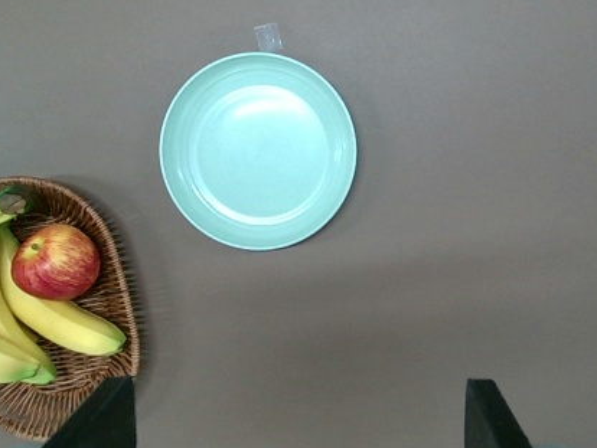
If a lid made to fit the mint-green plate at (257,136) were put over the red-yellow apple, would it be too small?

no

If this picture were projected onto a translucent screen, which side would the red-yellow apple be on for someone watching from behind it: left or right?

right

If you need the longer item, which of the red-yellow apple or the mint-green plate at (257,136) should you not choose?

the red-yellow apple

To fix the centring error on the wicker basket at (31,411), should the camera be rotated left or right?

left

Is the strip of image to the left of the red-yellow apple wider than the strip to its right?

no

